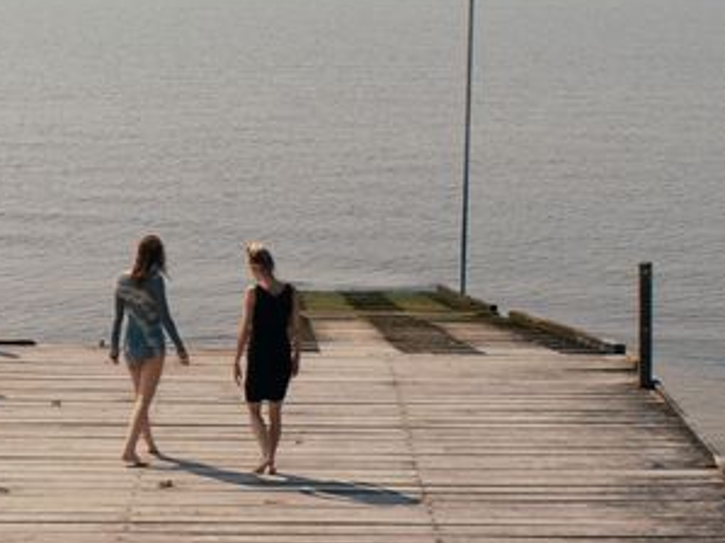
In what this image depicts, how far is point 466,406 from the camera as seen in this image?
702 inches

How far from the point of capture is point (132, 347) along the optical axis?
15401 mm

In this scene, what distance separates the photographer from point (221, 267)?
44368 mm

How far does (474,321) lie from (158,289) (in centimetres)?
1217

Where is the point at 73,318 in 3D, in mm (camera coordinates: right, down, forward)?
(-5612, 925, 38684)

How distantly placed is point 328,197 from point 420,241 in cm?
699

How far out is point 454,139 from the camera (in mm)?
68949

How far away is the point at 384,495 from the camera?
15.1 metres

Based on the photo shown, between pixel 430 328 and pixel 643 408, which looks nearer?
pixel 643 408

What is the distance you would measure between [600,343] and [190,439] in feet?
20.2

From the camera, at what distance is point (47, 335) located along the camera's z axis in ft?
122

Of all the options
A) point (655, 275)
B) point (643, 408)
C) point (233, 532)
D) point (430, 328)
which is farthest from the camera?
point (655, 275)

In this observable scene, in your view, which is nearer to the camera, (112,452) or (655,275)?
(112,452)

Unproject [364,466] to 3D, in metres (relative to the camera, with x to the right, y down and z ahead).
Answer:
(0.02, 1.54, 15.89)

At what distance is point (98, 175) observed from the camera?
58855 millimetres

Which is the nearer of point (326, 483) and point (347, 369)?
point (326, 483)

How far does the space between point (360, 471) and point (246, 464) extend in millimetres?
904

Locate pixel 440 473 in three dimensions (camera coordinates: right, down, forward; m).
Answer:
(0.60, 1.57, 15.66)

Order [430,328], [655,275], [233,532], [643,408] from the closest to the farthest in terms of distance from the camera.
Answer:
[233,532], [643,408], [430,328], [655,275]

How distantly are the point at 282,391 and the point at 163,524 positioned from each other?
1.53 m

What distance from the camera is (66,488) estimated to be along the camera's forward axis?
15.0 meters

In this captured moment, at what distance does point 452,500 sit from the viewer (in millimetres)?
14952

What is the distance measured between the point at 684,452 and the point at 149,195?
1554 inches
